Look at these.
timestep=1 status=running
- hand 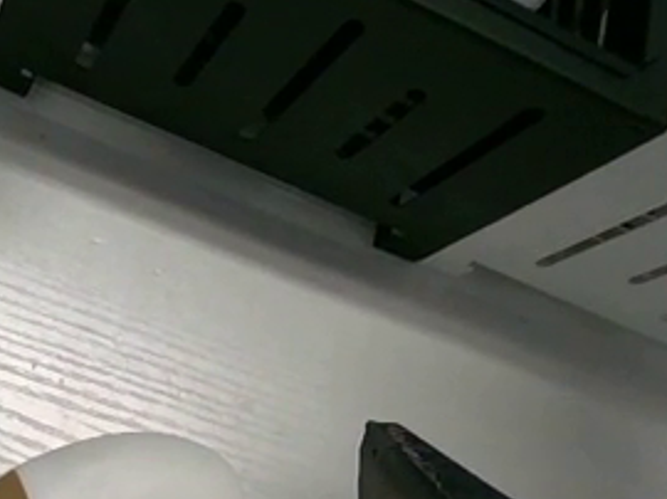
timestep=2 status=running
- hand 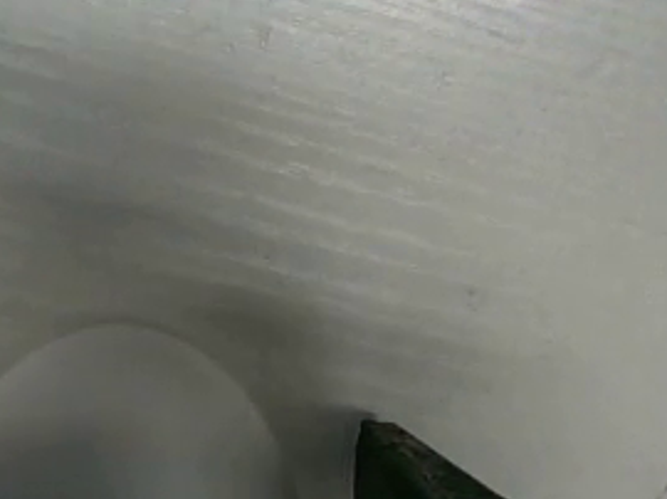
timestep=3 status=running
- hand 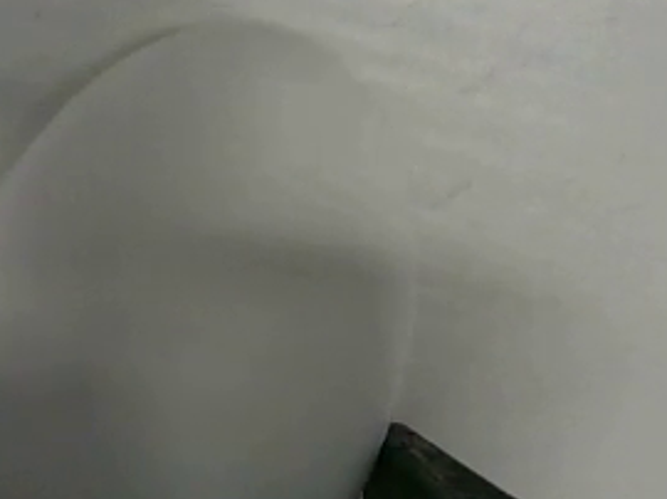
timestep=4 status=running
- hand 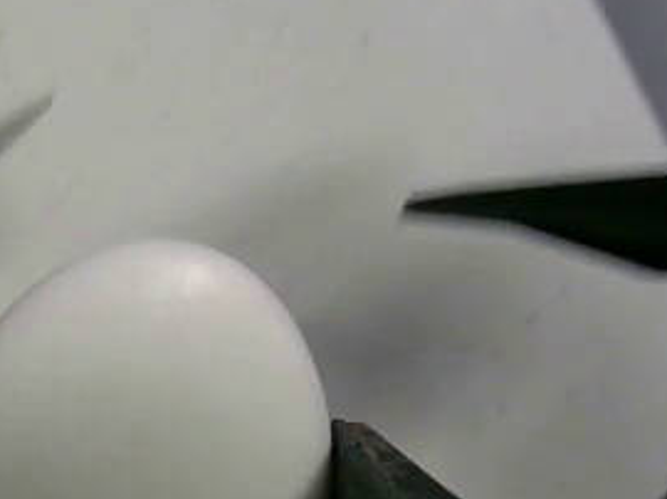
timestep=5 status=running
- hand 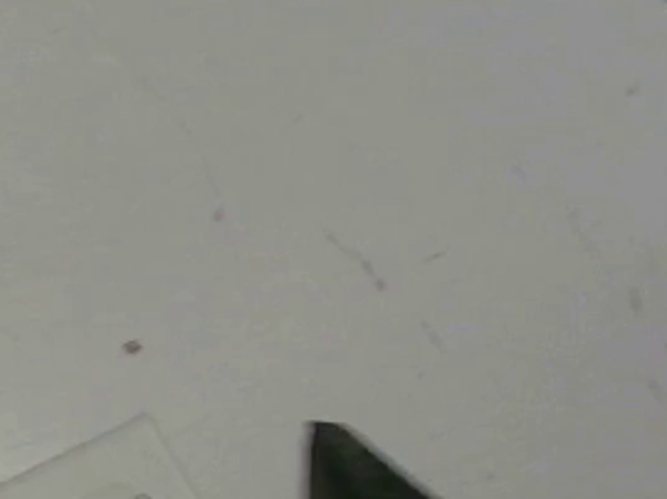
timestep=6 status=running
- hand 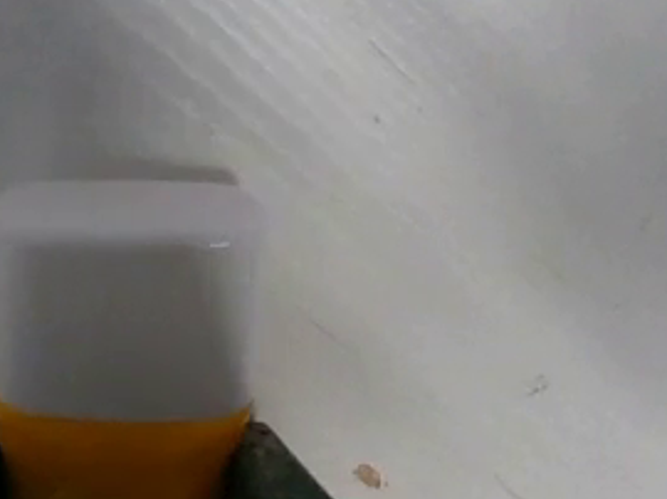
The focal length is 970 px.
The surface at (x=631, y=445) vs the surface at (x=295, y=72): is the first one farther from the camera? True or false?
True
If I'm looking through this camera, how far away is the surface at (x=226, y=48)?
Its depth is about 11.8 centimeters.
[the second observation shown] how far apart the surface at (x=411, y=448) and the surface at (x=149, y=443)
~3.7 centimeters
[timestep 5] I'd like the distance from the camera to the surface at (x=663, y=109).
Around 54.3 centimeters.
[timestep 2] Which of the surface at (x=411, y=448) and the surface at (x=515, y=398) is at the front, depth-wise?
The surface at (x=411, y=448).
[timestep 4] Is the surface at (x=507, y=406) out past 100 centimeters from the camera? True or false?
False
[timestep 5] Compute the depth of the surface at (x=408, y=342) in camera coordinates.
Looks like 40.8 centimeters.
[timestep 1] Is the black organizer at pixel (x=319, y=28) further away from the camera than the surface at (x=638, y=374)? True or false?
False
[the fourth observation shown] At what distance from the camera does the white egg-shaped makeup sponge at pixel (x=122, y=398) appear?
Estimated at 12.4 centimeters.
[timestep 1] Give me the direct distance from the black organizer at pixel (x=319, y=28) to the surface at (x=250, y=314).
Estimated: 12.1 centimeters.
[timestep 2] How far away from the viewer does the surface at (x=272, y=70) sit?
13.6 centimeters or so.
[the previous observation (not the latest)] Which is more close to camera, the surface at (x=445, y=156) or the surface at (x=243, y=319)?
The surface at (x=243, y=319).
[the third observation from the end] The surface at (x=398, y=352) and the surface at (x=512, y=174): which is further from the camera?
The surface at (x=512, y=174) is further.
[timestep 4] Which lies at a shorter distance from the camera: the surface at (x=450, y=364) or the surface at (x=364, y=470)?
Should be the surface at (x=364, y=470).
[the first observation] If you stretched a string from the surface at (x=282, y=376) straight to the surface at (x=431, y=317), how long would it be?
I get 7.3 centimeters.
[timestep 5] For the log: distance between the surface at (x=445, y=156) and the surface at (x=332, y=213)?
The distance is about 7.2 centimeters.
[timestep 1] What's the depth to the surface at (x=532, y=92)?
Depth: 29.8 centimeters.
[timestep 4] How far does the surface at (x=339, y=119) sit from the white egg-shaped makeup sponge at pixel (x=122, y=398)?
roughly 37.3 centimeters
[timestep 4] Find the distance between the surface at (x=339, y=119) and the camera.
48.7 centimeters.
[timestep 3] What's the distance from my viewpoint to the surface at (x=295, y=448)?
The camera is 14.3 centimeters from the surface at (x=295, y=448).
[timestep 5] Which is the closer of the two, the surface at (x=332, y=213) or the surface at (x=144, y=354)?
It looks like the surface at (x=144, y=354) is nearer.
